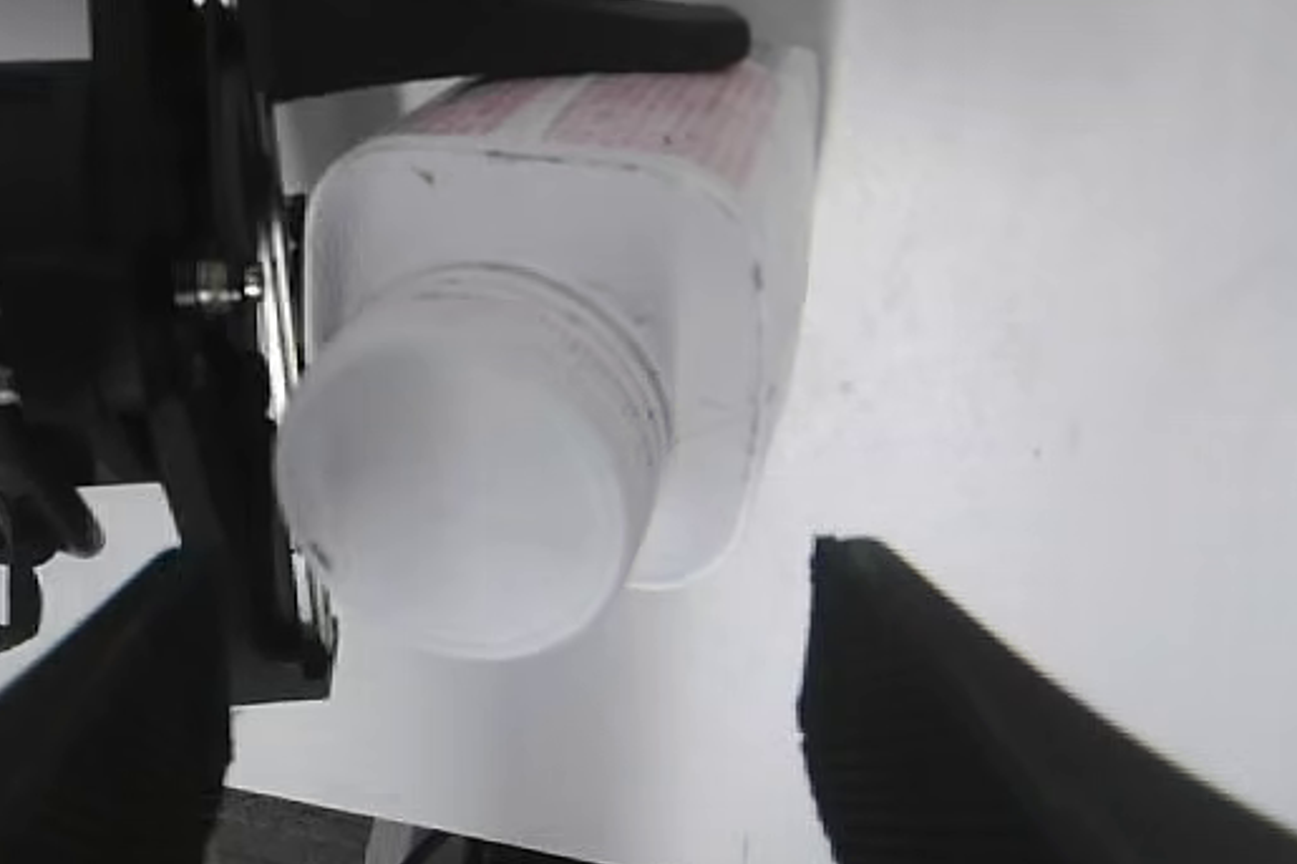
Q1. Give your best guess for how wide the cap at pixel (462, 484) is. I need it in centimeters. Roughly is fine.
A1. Something like 4 cm.

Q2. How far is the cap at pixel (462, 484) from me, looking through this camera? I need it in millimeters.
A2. Somewhere near 120 mm.

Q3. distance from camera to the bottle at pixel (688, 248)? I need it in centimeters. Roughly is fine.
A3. It's about 13 cm away.

